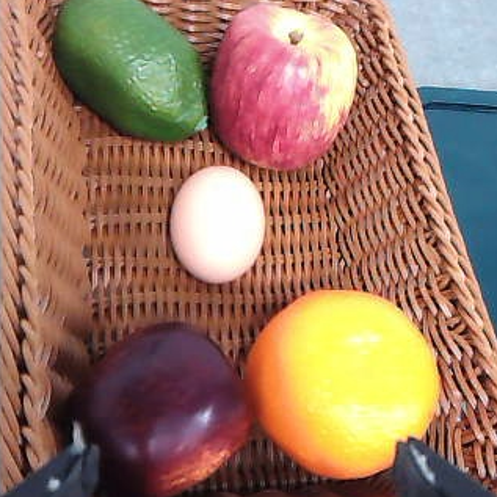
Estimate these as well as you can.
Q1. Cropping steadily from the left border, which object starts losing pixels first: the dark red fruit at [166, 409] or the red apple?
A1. the dark red fruit

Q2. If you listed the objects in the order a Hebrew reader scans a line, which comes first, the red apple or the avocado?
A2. the red apple

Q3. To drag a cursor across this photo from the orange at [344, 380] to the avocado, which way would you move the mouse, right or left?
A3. left

